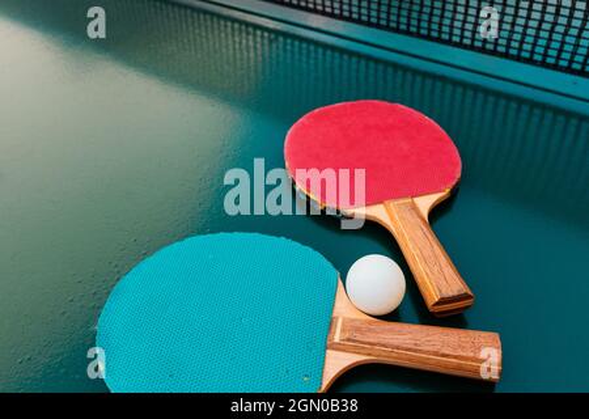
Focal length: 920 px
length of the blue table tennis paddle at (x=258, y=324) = 255 mm
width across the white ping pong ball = 40 mm
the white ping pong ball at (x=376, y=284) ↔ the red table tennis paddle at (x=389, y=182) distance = 126 mm
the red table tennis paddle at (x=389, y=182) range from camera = 691 mm
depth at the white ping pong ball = 587 mm
